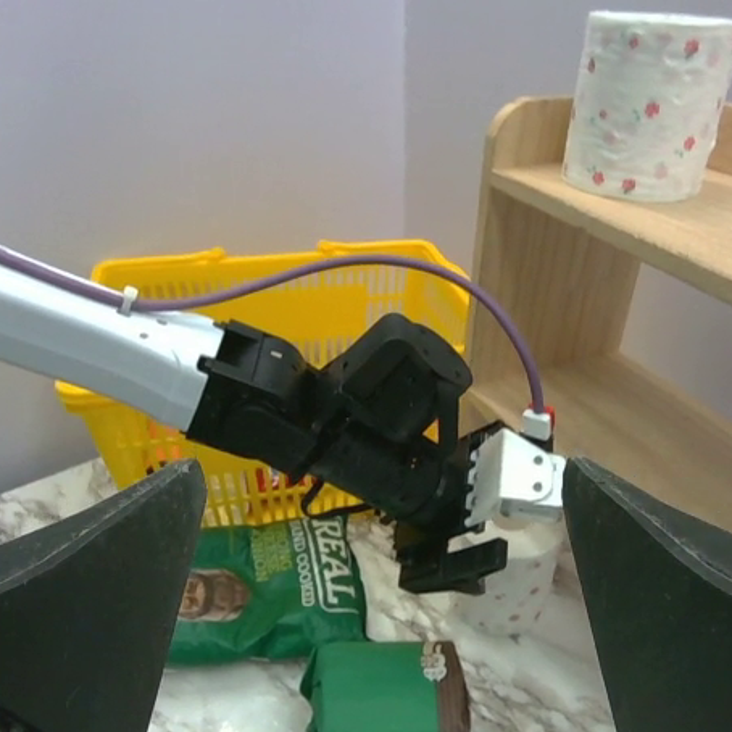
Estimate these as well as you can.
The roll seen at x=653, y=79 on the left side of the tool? No.
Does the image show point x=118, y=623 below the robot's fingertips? Yes.
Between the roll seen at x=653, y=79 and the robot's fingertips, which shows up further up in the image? The roll seen at x=653, y=79.
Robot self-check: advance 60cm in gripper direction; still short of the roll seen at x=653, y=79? No.
